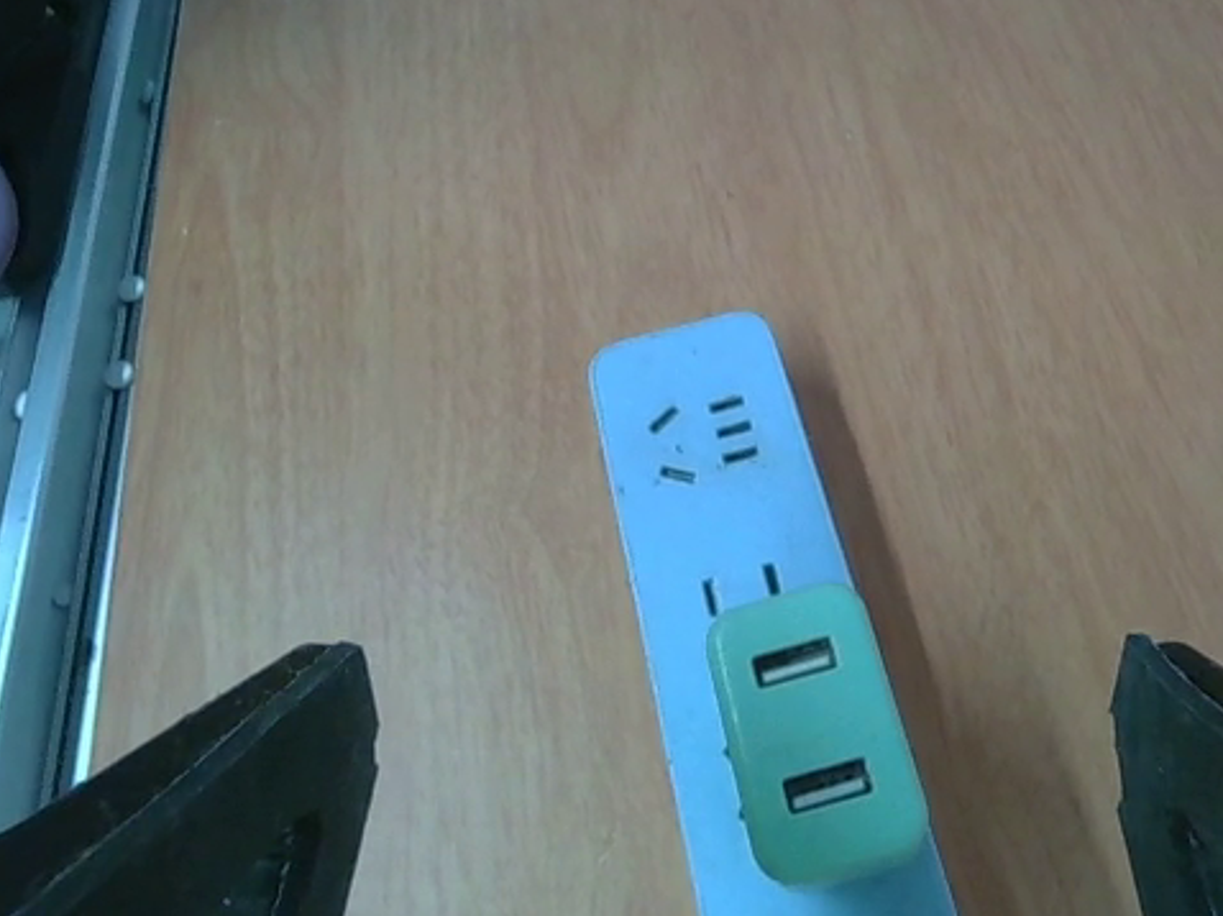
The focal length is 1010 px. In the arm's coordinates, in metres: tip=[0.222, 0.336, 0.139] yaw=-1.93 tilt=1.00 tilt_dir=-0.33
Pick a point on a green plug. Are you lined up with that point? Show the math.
Green plug: at (809, 745)
Spot straight below the gripper: (760, 782)
Offset right in the image ≈ 0.008 m
Offset up in the image ≈ 0.005 m
Image right, in the arm's axes = (cos(yaw), sin(yaw)) = (cos(-1.93), sin(-1.93)) = (-0.352, -0.936)
Image up, in the arm's axes = (-sin(yaw), cos(yaw)) = (0.936, -0.352)
Move = offset right × image right + offset up × image up = 0.008 × (-0.352, -0.936) + 0.005 × (0.936, -0.352) = (0.002, -0.009) m
Goal = tip + move = (0.222, 0.336) + (0.002, -0.009) = (0.224, 0.327) m
Distance to move = √(0.002² + (-0.009)²) = 0.009 m
Lined up (within 0.02 m)? 0.009 < 0.02, so yes
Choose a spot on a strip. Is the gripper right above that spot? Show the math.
Strip: at (686, 405)
Spot straight below the gripper: (760, 782)
Offset right in the image ≈ -0.018 m
Offset up in the image ≈ 0.084 m
Image right, in the arm's axes = (cos(yaw), sin(yaw)) = (cos(-1.93), sin(-1.93)) = (-0.352, -0.936)
Image up, in the arm's axes = (-sin(yaw), cos(yaw)) = (0.936, -0.352)
Move = offset right × image right + offset up × image up = -0.018 × (-0.352, -0.936) + 0.084 × (0.936, -0.352) = (0.085, -0.013) m
Goal = tip + move = (0.222, 0.336) + (0.085, -0.013) = (0.307, 0.323) m
Distance to move = √(0.085² + (-0.013)²) = 0.086 m
Lined up (within 0.02 m)? 0.086 ≥ 0.02, so no
